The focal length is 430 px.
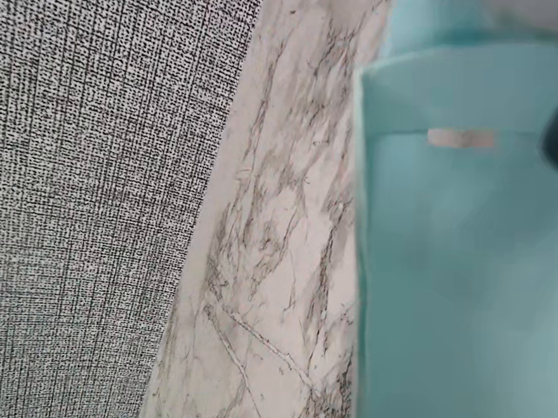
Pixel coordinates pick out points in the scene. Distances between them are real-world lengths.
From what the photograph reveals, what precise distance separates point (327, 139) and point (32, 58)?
289mm

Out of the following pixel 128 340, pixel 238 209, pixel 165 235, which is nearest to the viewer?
pixel 238 209

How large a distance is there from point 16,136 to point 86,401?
1.146 ft

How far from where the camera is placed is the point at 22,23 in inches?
16.57

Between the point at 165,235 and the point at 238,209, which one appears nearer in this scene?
the point at 238,209

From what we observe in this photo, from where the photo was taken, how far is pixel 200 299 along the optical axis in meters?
0.457

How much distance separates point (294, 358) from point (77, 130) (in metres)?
0.316

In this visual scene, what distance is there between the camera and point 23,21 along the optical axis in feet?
1.379

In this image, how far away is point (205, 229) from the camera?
0.470 meters

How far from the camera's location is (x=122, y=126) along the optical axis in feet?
1.566

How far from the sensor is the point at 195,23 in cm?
45.5

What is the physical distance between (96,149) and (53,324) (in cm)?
21.6

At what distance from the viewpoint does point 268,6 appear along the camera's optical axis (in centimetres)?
40.7

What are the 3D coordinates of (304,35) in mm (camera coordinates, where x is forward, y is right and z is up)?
(343, 23, 119)

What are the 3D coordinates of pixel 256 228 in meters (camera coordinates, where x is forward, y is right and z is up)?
(0.366, -0.015, -0.017)

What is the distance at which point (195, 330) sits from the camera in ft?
1.491

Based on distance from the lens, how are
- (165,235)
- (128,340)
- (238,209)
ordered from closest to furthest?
(238,209), (165,235), (128,340)

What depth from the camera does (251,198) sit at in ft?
1.257

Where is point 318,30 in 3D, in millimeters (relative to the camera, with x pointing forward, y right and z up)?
(328, 32, 118)

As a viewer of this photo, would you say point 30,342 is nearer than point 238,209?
No

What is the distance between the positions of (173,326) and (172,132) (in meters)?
0.208

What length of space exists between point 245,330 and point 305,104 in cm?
17.7
